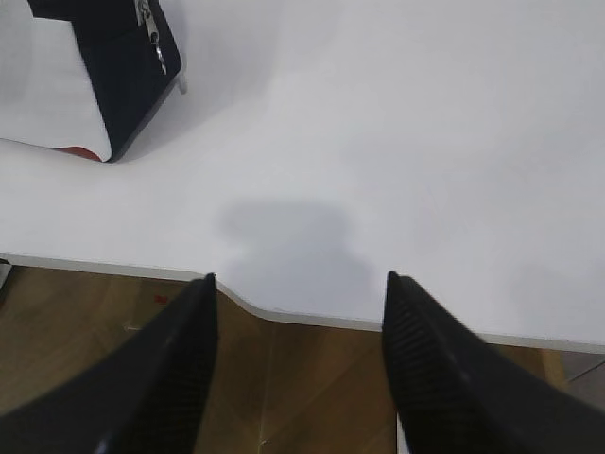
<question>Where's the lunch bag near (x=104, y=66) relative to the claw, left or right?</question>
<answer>In this image, the lunch bag near (x=104, y=66) sits on the gripper's left.</answer>
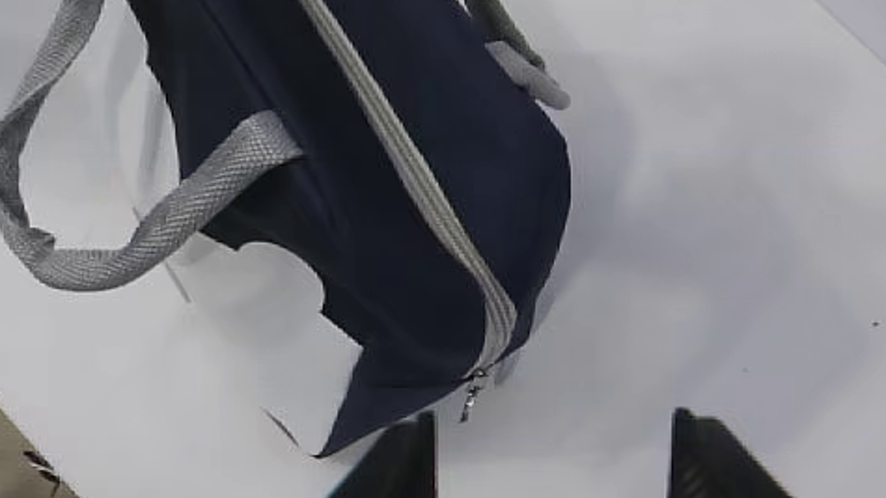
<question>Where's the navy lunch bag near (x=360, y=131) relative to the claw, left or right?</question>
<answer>In this image, the navy lunch bag near (x=360, y=131) sits on the gripper's left.</answer>
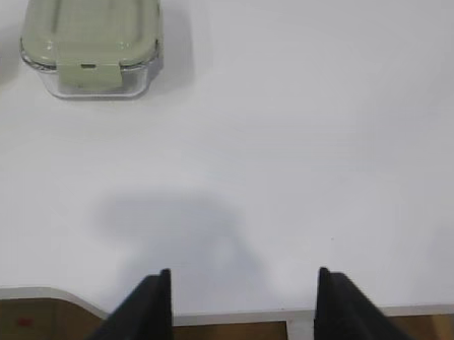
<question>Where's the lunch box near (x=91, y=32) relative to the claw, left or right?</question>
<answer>In this image, the lunch box near (x=91, y=32) sits on the gripper's left.</answer>
